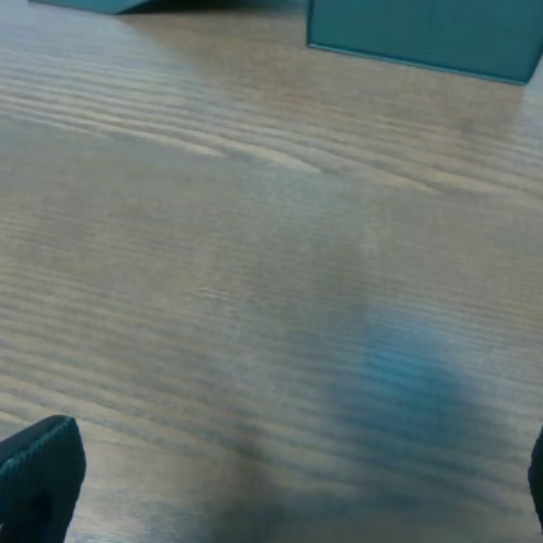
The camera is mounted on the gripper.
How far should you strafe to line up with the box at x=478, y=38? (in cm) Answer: 13.3 centimeters right
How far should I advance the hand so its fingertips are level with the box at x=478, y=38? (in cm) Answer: Around 34.1 centimeters
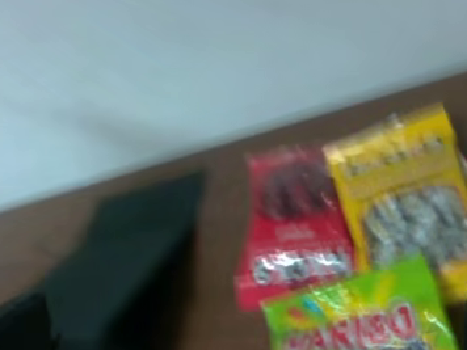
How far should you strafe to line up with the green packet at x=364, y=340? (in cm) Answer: 7.9 centimeters right
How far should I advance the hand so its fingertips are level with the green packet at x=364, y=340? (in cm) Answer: Around 15.2 centimeters
